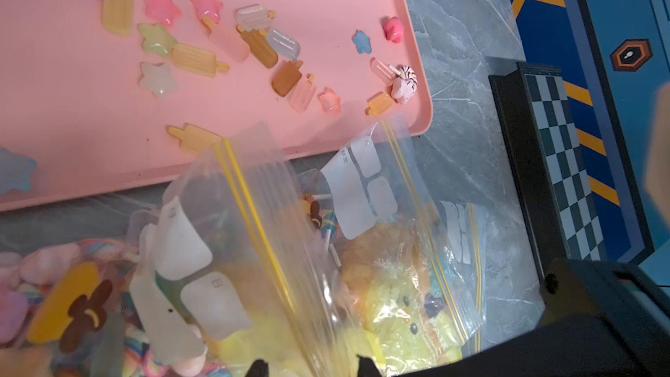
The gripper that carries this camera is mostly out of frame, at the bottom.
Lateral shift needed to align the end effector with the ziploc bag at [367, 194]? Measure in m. right 0.037 metres
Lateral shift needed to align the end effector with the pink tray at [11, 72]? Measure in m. left 0.150 metres
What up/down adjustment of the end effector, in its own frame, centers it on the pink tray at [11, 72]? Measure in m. up 0.074 metres
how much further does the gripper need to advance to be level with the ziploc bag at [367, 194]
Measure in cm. about 13.2 centimetres
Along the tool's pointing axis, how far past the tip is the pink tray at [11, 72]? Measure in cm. about 10.0 centimetres
